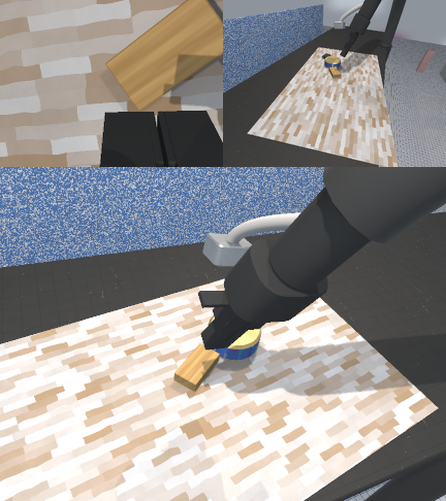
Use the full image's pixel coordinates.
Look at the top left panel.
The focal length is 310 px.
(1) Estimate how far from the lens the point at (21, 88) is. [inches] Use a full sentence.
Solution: The point at (21, 88) is at a depth of 8.9 inches.
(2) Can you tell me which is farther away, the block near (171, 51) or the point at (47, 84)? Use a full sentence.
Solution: Between the block near (171, 51) and the point at (47, 84), the greater distance from the camera belongs to the point at (47, 84).
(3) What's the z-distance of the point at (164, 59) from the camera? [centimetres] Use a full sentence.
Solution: The camera is separated from the point at (164, 59) by 17.6 centimetres.
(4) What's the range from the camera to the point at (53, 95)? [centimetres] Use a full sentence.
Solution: Along the camera's viewing axis, the point at (53, 95) is 21.8 centimetres out.
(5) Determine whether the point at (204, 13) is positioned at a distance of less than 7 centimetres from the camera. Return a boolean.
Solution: False
